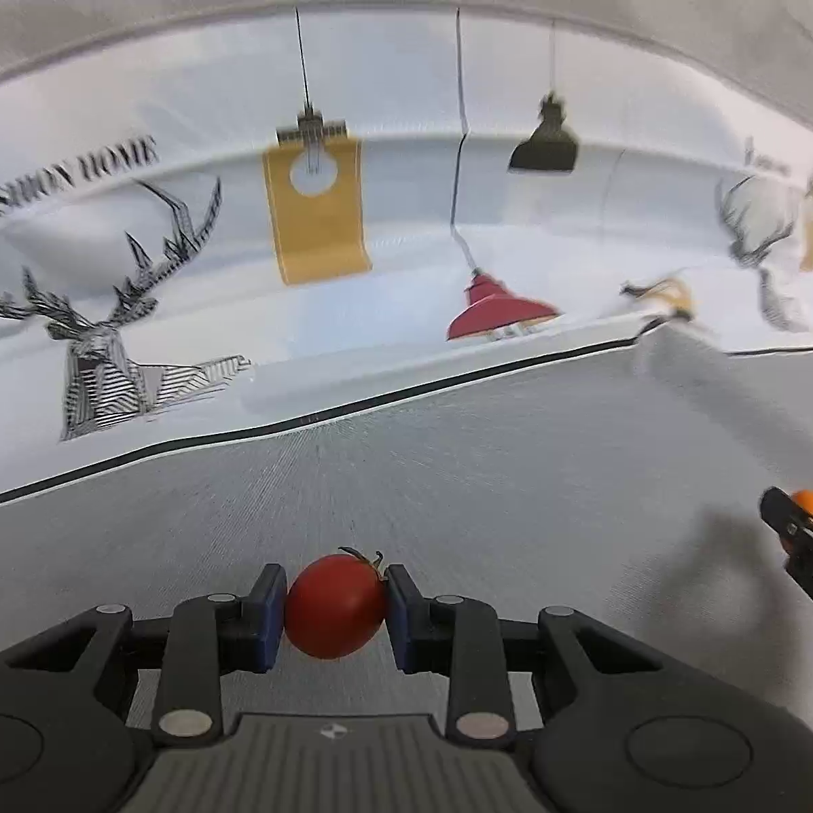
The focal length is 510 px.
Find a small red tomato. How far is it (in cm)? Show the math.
Location: (335, 608)
Edges: (335, 553), (335, 658)
Size in the image = 658 - 553 = 105 px
True size ≈ 2.9 cm
Distance = focal length * true size / size in the image = 510 * 2.9 / 105 = 14.1 cm
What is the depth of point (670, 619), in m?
0.20
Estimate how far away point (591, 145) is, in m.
0.28
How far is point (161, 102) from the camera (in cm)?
22.0
